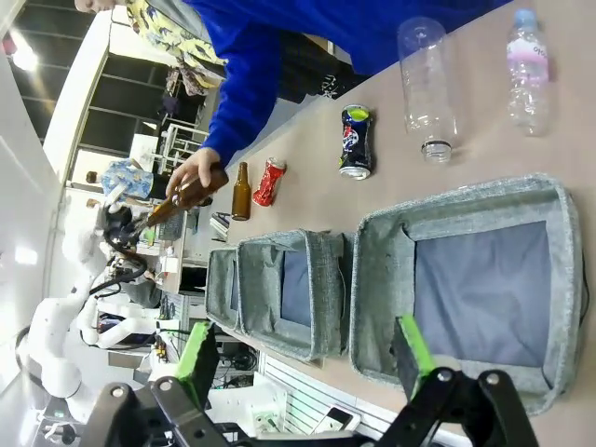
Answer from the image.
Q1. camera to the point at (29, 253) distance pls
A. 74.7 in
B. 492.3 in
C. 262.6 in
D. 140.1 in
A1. D.

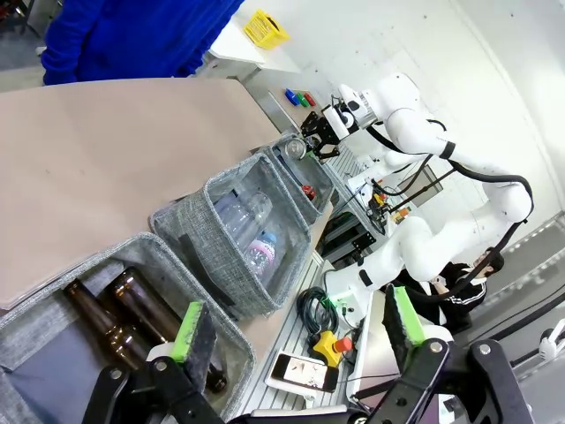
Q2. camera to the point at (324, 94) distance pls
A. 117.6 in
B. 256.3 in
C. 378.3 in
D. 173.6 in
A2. A.

